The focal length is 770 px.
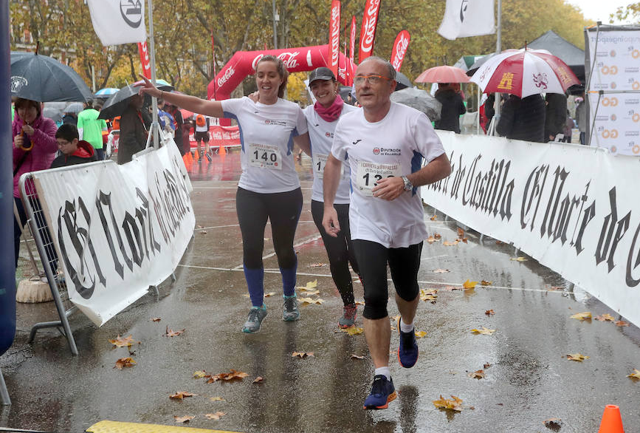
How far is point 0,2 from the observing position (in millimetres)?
4653

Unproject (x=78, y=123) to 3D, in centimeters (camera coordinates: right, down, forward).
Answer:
(-537, -208, 1714)

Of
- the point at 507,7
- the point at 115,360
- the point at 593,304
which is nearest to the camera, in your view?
the point at 115,360

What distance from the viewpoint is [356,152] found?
4.73m

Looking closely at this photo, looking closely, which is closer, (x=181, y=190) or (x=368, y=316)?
(x=368, y=316)

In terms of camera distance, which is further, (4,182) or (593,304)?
(593,304)

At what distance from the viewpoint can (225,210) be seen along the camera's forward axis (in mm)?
13508

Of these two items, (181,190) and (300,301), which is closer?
(300,301)

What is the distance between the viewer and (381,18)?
4344 cm

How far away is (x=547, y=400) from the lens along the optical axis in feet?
14.9

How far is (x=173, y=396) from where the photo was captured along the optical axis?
4.69m

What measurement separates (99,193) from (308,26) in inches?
1514

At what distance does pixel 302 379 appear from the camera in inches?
196

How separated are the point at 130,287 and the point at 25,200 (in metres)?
1.60

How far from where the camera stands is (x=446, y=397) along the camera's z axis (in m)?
4.63

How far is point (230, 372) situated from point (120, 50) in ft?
135

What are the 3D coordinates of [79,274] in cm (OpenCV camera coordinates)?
(-180, 43, 576)

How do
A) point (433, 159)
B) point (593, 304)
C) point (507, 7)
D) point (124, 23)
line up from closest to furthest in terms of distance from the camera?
point (433, 159) < point (593, 304) < point (124, 23) < point (507, 7)

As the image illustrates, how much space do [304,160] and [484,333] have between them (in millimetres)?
20592

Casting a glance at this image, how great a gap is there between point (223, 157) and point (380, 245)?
990 inches

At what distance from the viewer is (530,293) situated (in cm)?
727

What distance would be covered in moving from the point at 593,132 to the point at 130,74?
6129 cm

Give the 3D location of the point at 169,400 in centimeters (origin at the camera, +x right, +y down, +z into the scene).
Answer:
(-91, 111, 465)
